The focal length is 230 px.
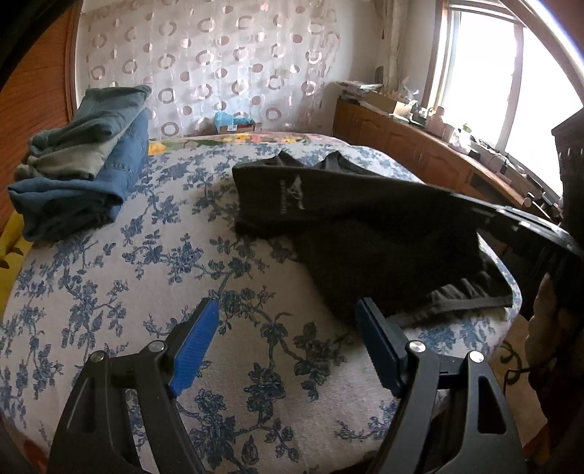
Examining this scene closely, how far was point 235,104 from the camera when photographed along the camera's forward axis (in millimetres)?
1585

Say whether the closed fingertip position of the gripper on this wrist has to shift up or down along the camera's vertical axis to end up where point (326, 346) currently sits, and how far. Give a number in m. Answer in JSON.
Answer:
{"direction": "down", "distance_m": 0.031}

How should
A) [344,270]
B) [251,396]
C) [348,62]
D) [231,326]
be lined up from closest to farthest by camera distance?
[251,396] → [231,326] → [344,270] → [348,62]

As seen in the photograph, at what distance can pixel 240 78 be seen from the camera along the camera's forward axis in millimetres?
1443

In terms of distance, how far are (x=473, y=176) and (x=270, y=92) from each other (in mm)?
1638

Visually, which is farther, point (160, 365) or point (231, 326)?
point (231, 326)

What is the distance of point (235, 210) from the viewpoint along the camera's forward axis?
23.4cm

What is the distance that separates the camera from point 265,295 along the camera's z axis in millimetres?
161

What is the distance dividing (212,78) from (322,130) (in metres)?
1.124

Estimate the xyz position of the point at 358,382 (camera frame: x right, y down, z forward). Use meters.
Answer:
(0.046, 0.085, 0.118)

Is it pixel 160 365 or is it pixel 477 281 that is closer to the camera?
pixel 160 365

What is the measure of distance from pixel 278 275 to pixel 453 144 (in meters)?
1.521

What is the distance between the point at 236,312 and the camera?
0.148 meters

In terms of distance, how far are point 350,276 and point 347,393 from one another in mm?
86

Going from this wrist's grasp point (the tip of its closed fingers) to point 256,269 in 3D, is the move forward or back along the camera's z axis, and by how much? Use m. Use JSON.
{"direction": "forward", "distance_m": 0.048}

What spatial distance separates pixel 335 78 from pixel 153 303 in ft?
7.312

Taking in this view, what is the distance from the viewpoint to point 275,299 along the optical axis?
0.161 meters

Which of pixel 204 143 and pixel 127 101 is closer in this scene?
pixel 127 101

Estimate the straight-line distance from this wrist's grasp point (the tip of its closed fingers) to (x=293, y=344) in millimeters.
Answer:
29

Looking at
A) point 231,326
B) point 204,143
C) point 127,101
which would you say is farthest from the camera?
point 204,143

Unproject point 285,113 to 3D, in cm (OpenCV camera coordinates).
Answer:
(-0.5, -116.0, 174.9)

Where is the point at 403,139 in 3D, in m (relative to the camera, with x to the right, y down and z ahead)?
(0.815, -0.742, 1.297)

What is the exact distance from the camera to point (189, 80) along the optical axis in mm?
1299

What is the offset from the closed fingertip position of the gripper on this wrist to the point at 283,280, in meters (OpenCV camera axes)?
(-0.002, -0.008, 0.043)

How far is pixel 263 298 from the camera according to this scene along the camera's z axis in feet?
0.525

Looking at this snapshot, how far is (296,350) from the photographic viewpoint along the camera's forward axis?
13.2 centimetres

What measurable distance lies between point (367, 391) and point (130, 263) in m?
0.208
